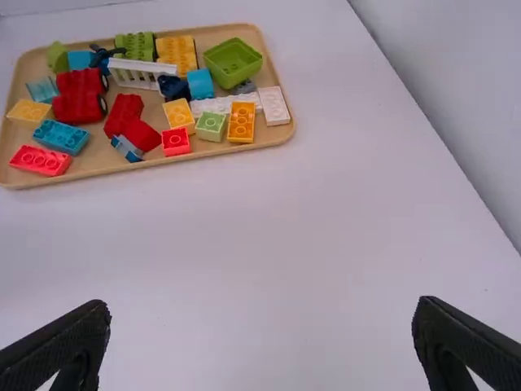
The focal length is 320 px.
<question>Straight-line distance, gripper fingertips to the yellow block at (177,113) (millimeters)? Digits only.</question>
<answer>367</answer>
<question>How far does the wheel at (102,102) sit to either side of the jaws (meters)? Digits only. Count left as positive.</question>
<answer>0.218</answer>
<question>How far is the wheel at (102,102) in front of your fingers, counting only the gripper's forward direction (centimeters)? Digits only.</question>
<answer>37.2</answer>
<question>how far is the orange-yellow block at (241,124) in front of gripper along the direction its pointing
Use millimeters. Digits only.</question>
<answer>339</answer>
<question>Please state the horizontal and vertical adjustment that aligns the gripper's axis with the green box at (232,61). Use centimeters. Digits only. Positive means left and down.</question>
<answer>4.5, -5.1</answer>
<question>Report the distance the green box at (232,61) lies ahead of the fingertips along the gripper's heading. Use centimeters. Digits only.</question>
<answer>43.7</answer>
